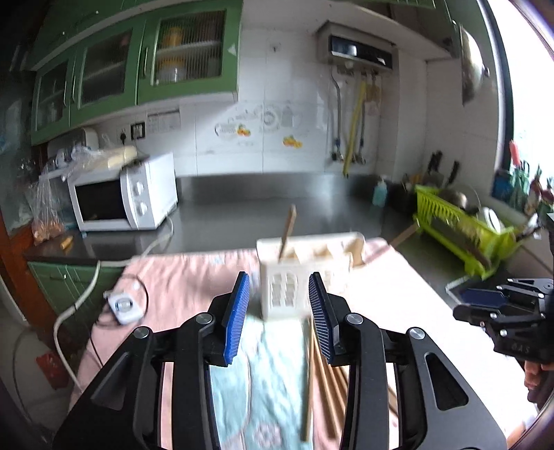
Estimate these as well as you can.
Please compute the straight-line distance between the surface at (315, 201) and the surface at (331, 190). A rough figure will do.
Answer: 163 mm
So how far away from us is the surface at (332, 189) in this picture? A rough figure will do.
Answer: 1136 mm
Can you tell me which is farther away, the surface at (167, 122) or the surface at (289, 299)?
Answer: The surface at (167, 122)
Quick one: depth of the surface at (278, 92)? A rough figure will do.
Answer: 891 mm
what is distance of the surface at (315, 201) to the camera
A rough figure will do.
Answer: 1036 mm
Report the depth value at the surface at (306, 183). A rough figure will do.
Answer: 1099 mm
